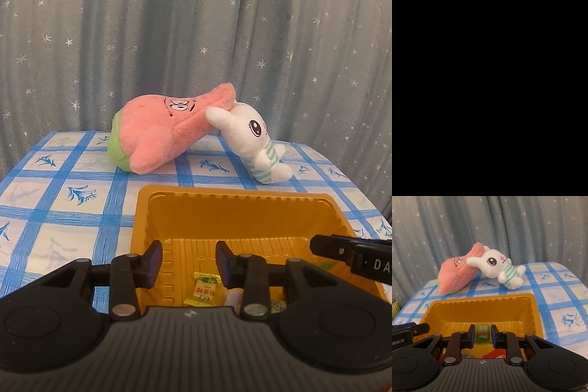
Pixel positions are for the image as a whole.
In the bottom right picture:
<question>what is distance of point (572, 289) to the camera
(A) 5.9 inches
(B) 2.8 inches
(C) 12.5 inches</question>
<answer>(C)</answer>
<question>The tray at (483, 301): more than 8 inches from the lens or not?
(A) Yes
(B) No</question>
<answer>(A)</answer>
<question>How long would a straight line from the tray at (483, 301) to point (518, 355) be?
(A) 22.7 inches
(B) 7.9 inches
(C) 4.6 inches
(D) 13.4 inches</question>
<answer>(B)</answer>
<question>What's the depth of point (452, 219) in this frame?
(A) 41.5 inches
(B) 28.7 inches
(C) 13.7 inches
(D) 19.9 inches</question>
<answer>(D)</answer>
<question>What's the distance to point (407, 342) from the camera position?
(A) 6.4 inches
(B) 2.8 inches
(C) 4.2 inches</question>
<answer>(C)</answer>
